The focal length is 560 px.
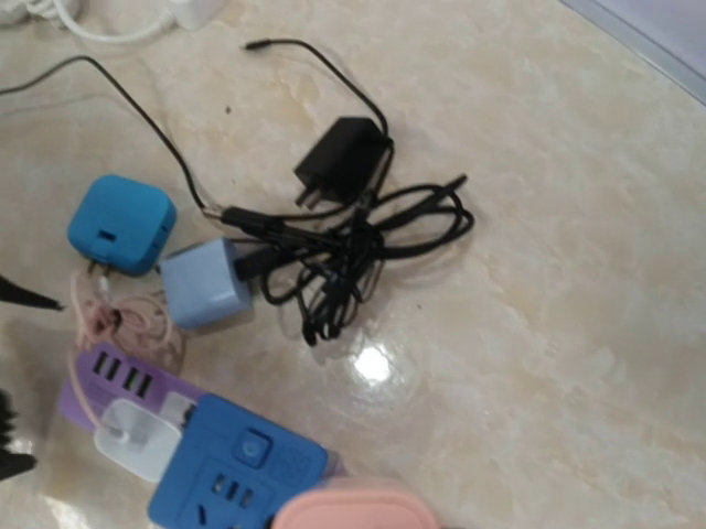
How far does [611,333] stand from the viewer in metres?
0.309

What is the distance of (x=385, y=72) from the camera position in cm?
38.9

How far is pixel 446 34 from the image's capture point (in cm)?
39.7

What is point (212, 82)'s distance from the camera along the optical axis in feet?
1.316

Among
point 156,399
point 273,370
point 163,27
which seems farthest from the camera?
point 163,27

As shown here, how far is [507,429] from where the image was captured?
296 millimetres

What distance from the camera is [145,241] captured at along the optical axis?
339 millimetres

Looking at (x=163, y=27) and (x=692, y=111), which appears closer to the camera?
(x=692, y=111)

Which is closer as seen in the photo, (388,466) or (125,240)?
(388,466)

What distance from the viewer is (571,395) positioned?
0.299 metres

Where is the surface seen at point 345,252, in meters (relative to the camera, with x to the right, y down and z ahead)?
(-0.001, -0.006, 0.292)

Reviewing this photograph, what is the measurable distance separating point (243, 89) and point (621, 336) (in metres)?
0.303

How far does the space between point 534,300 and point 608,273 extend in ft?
0.165

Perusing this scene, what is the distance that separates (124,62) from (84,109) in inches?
2.00

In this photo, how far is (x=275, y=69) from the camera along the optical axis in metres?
0.399

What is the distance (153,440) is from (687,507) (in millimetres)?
283

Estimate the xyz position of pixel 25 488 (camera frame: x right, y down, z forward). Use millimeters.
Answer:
(-199, 138, 305)

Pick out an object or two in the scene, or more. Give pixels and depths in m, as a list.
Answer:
- pink adapter (353, 508): 0.088 m
